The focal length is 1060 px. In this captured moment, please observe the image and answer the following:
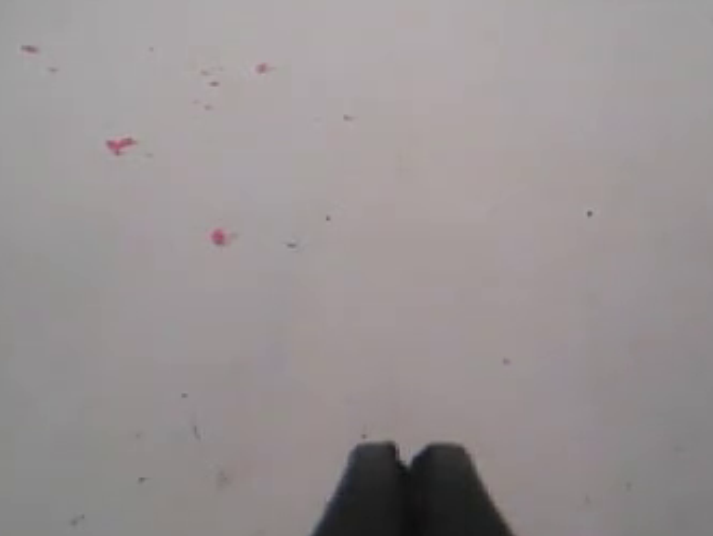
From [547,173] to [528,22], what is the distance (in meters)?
0.086

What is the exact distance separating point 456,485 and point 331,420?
0.172 meters

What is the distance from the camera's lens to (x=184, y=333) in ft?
0.985

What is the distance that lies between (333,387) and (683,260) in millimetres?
107

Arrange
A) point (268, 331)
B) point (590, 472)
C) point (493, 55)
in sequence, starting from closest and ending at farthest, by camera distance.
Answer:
1. point (590, 472)
2. point (268, 331)
3. point (493, 55)

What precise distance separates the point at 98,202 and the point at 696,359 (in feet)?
0.622

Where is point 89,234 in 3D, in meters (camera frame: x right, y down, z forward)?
(-0.082, -0.010, 0.332)

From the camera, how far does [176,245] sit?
1.067 feet

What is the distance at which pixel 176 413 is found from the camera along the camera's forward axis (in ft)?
0.922

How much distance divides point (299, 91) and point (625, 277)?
0.139 metres

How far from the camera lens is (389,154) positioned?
34.5 centimetres

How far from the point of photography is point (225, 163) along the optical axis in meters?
0.350

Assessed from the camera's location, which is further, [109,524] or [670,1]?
[670,1]

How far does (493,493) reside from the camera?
0.255 m

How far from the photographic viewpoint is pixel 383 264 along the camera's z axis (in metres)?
0.311

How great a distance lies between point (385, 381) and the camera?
11.07 inches

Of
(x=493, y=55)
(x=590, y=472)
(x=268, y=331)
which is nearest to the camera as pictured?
(x=590, y=472)

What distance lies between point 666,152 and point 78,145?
195 millimetres

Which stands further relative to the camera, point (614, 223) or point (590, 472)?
point (614, 223)

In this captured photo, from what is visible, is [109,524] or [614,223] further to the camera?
[614,223]

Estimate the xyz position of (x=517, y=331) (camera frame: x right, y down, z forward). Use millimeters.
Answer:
(44, 17, 289)

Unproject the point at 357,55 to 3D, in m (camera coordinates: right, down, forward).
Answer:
(0.000, -0.078, 0.387)

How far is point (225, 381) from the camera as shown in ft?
0.940
